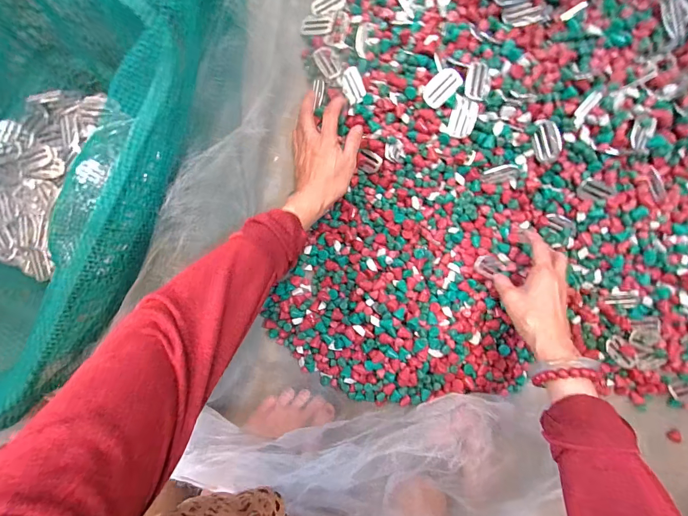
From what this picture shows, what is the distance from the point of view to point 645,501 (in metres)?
0.25

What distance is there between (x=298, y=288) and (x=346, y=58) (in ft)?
1.04

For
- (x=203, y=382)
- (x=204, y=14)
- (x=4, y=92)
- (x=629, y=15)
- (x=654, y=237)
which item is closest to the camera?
(x=203, y=382)

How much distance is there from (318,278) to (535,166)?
31.1 centimetres

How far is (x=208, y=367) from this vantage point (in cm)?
23.1

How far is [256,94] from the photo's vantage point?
1.250 ft

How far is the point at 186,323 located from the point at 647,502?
36.7 cm

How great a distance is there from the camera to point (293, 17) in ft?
1.44

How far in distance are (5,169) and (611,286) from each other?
2.695ft

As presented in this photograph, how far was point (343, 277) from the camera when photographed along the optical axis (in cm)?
45.8

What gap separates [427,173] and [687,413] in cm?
48.6

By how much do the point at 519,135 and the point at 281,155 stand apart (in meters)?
0.31

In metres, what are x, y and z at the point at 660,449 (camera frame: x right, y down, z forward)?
(0.435, 0.264, 0.462)

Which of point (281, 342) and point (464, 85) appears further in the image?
point (281, 342)

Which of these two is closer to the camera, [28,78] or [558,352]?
[558,352]

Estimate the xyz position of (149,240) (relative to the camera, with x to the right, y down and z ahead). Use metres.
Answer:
(-0.209, -0.018, 0.361)

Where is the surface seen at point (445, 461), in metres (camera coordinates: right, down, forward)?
(0.099, 0.200, 0.329)

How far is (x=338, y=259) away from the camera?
46.0 centimetres

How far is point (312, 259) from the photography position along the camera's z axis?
1.521 ft

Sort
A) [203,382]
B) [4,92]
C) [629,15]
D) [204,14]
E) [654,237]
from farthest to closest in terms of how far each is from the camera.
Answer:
1. [4,92]
2. [654,237]
3. [629,15]
4. [204,14]
5. [203,382]

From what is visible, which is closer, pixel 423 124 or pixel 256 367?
pixel 423 124

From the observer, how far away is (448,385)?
45.2 cm

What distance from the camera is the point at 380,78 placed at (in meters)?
0.43
